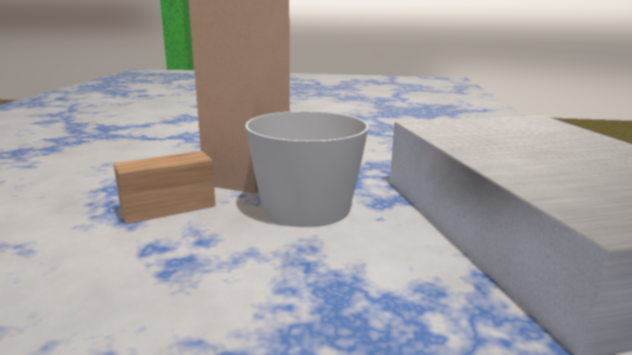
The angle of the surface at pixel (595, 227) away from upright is 90 degrees.
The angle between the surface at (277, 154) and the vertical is 8 degrees.
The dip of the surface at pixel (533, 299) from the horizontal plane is 90 degrees.
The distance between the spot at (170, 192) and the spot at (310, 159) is 12.3 centimetres.
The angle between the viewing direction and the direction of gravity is 69 degrees.
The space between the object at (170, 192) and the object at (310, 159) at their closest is 3.3 centimetres.
